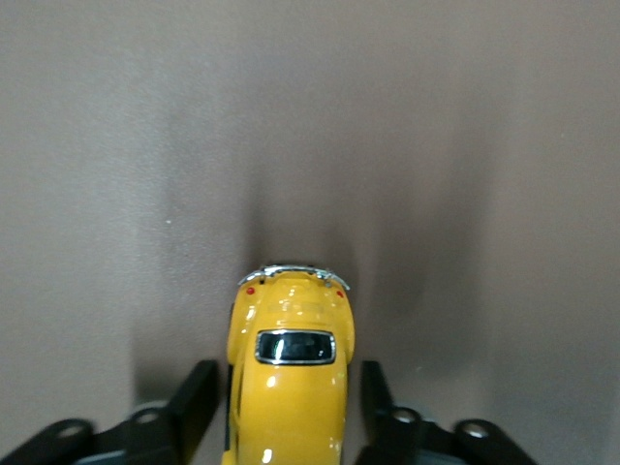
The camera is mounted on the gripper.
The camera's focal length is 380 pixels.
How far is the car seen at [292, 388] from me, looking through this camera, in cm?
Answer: 11.2 centimeters
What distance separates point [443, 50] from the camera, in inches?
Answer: 5.9 inches
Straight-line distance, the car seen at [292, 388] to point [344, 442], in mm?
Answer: 70 millimeters
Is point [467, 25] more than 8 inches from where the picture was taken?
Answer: no
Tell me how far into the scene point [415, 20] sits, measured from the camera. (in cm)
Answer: 14.7 centimeters
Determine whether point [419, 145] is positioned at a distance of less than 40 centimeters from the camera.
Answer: yes
